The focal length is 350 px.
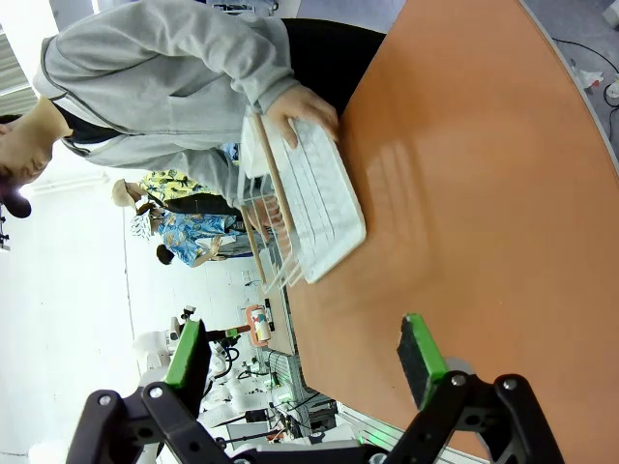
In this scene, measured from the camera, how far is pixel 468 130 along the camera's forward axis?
13.79 inches

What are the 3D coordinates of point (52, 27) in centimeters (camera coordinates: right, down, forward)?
(-238.4, -195.8, 215.7)

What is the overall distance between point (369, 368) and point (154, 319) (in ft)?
11.544

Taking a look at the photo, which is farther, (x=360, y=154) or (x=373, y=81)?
(x=360, y=154)

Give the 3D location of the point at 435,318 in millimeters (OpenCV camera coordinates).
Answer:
(173, 110, 452)

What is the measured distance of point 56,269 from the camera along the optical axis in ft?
10.907

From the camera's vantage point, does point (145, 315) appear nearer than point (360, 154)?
No

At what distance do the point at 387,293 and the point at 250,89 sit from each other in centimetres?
42.6

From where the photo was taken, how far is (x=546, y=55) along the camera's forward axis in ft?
0.751

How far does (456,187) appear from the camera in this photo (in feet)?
1.270

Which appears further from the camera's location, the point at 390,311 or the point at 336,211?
the point at 336,211

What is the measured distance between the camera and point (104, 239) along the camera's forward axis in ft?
11.934

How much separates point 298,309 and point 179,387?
1.142 meters

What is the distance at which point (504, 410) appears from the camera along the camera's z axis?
86 millimetres

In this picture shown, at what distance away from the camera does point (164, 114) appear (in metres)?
0.646

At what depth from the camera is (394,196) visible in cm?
52.8

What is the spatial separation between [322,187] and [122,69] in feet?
1.508
